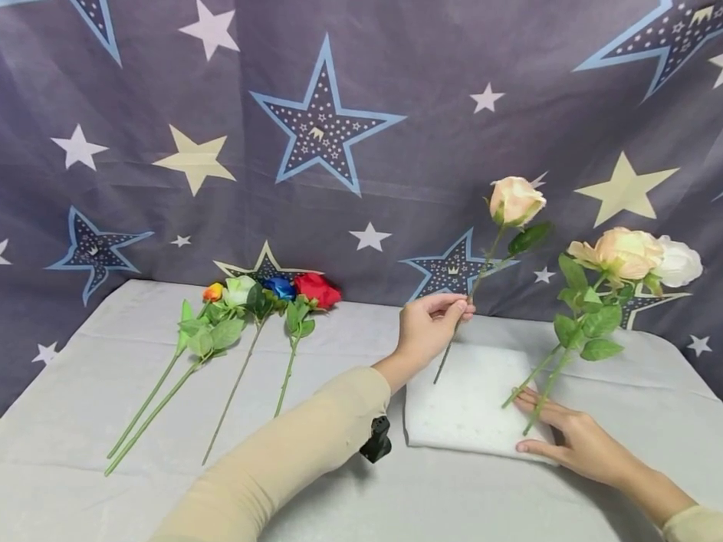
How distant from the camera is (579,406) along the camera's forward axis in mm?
539

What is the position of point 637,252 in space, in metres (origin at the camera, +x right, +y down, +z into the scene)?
(0.318, -0.024, 0.440)

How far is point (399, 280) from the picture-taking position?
2.187 feet

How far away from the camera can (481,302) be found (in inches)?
27.02

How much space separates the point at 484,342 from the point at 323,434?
0.39 meters

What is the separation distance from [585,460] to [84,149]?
757 mm

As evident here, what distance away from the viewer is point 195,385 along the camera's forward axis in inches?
20.40

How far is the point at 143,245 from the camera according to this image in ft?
2.05

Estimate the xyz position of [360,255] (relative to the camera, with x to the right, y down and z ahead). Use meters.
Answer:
(-0.002, -0.029, 0.620)

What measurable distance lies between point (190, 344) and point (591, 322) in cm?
55.2

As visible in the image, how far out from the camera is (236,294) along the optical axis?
24.46 inches

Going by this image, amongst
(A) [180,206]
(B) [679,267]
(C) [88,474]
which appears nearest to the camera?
(C) [88,474]

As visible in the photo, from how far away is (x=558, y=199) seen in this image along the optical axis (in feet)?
1.81

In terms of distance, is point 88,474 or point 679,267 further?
point 679,267

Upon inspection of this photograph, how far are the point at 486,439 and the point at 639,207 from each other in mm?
400

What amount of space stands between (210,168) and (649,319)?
0.79m

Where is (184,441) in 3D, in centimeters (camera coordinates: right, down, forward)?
(-22.1, 23.5, 45.2)

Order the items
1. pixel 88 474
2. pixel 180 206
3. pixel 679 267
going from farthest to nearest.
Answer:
pixel 180 206
pixel 679 267
pixel 88 474

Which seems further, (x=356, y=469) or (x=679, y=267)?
(x=679, y=267)

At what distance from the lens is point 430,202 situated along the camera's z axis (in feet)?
1.67

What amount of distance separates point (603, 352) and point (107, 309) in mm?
737

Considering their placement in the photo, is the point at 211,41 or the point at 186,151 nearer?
the point at 211,41

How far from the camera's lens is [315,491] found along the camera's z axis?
428 millimetres
